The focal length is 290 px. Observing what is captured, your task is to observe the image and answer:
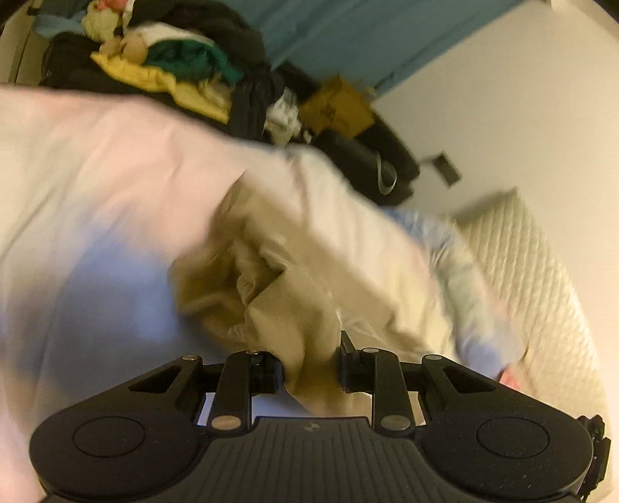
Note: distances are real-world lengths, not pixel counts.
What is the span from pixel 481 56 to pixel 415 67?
0.431m

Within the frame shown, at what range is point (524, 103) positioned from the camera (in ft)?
3.188

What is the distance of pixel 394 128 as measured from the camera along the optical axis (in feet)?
4.711

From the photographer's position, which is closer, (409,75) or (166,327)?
(166,327)

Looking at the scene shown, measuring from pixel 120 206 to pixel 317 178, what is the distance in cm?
29.7

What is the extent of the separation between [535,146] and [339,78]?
101.3cm

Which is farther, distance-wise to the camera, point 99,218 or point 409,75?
point 409,75

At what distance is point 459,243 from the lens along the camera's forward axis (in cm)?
83.1

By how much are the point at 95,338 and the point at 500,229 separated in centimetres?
128.3

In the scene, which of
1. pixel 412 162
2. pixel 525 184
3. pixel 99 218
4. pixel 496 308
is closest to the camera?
pixel 99 218

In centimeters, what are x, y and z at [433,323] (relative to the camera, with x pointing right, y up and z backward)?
(24.9, -11.2, -54.5)

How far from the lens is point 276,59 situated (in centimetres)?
106.1

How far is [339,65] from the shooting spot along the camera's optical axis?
1.239 m

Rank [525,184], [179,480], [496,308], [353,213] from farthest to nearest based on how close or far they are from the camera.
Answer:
[525,184], [496,308], [353,213], [179,480]

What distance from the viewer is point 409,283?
52.5cm

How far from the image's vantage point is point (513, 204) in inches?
38.70

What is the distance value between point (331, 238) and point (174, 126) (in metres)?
0.238

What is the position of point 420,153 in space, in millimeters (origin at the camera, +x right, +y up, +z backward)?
(570, 607, -1346)

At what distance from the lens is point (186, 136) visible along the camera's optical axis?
26.8 cm

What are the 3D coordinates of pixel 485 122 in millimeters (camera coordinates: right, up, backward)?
(880, 743, -1120)

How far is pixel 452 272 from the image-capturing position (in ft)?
2.430

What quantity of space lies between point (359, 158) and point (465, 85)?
953mm

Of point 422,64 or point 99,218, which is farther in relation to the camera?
point 422,64
